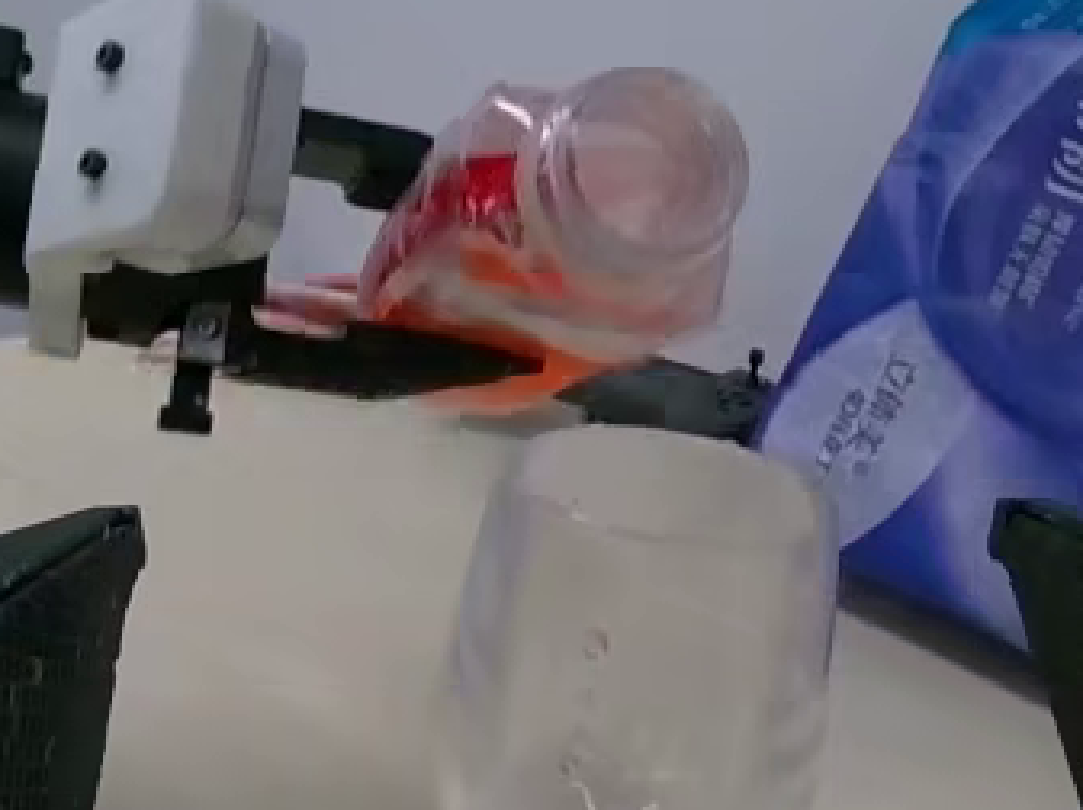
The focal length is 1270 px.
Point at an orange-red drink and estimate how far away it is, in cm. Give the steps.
Pixel: (467, 278)
Edges: (494, 87), (610, 363)
Size in pixels = sqrt((610 - 494)^2 + (363 - 87)^2) = 299 px
Real size: about 6.3 cm
Distance from the camera = focal length * real size / size in pixels = 1270 * 6.3 / 299 = 26.8 cm
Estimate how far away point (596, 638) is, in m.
0.22
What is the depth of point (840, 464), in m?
0.58
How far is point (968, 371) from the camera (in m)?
0.56
